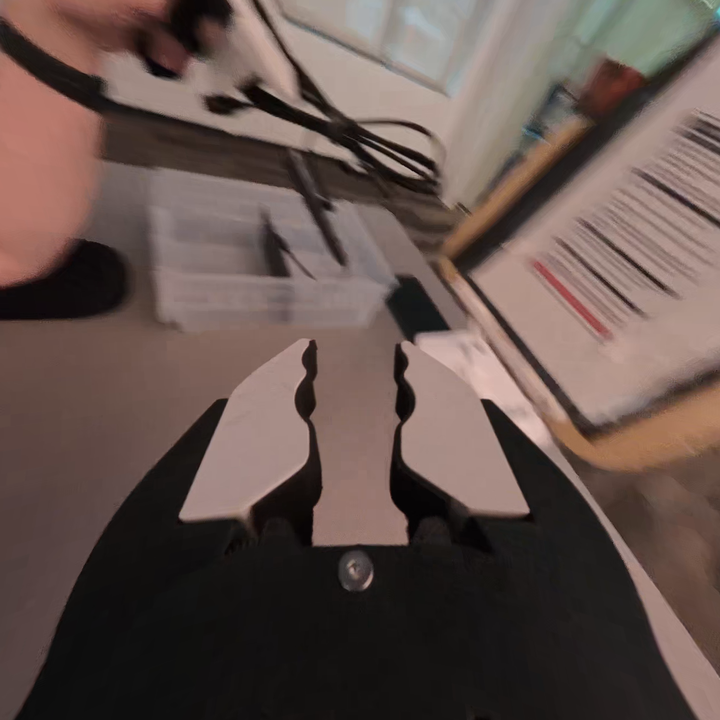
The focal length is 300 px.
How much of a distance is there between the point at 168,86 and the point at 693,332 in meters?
3.00

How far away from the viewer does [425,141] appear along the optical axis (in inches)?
116.95

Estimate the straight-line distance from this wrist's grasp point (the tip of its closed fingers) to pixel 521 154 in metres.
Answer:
4.00

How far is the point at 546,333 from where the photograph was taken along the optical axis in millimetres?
342

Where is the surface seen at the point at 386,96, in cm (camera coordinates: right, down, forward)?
(22.4, -223.5, 255.9)

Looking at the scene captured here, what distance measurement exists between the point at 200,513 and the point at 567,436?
0.36 meters

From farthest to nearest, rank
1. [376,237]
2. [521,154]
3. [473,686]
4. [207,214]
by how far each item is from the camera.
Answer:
1. [521,154]
2. [376,237]
3. [207,214]
4. [473,686]

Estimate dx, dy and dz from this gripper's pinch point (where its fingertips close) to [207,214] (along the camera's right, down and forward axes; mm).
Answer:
(-234, -218, 322)

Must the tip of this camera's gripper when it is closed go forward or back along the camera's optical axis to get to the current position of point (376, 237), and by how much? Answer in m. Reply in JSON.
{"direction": "forward", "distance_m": 0.556}

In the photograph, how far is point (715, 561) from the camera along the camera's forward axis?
1.43 meters

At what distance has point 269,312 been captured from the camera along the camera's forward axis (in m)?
0.40

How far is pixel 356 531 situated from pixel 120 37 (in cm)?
47.2

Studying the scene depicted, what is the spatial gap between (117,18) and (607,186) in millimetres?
449

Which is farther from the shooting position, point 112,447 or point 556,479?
point 112,447

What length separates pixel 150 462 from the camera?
0.29 m

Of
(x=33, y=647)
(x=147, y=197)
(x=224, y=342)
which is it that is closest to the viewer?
(x=33, y=647)

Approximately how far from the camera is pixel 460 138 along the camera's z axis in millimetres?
2946

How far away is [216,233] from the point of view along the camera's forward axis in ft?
1.62

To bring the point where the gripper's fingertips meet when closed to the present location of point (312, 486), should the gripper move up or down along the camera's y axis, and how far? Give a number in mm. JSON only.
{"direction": "down", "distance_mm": 38}

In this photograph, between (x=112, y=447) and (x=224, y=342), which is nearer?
(x=112, y=447)

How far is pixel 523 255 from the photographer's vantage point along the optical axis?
0.37 meters

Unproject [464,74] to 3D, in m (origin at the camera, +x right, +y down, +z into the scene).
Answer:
(0.911, -2.496, 2.644)

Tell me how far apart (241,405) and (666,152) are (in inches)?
17.10

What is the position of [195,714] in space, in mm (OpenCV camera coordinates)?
(-20, 43, 37)

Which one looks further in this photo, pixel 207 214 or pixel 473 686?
pixel 207 214

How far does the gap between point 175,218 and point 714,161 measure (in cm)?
61.6

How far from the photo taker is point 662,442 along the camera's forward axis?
0.27 m
